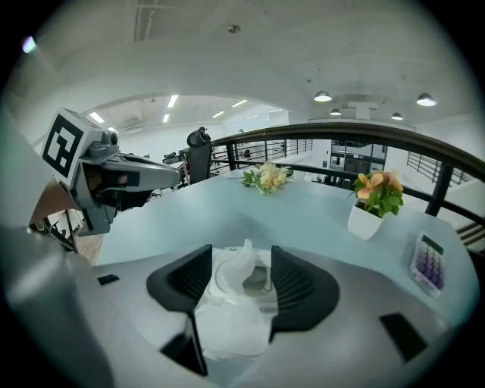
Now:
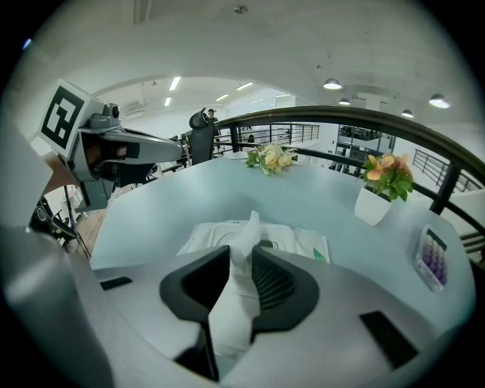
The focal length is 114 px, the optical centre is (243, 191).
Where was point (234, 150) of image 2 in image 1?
[231, 167]
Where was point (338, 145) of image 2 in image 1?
[332, 154]
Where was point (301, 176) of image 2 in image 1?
[296, 193]
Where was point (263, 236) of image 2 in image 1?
[257, 262]
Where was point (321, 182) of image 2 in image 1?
[315, 199]
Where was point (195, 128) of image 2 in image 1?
[193, 146]
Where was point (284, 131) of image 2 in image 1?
[279, 145]
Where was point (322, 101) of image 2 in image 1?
[314, 114]
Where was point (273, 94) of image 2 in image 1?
[267, 109]
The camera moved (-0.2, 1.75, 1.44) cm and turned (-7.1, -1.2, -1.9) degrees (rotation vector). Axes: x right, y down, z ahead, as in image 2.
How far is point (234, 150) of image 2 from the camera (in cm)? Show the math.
Same point in image 1: (231, 167)
Lens distortion: small
Corrected for the turn = (231, 167) rotated by (7.1, 1.2, 1.9) degrees = (234, 151)
Shift in y = 151 − 150 = 1 px, too small to triangulate
Estimated depth ≈ 102.4 cm
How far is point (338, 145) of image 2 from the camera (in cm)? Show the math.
Same point in image 1: (332, 154)
Lens distortion: too large to triangulate
Estimated depth ≈ 470.4 cm
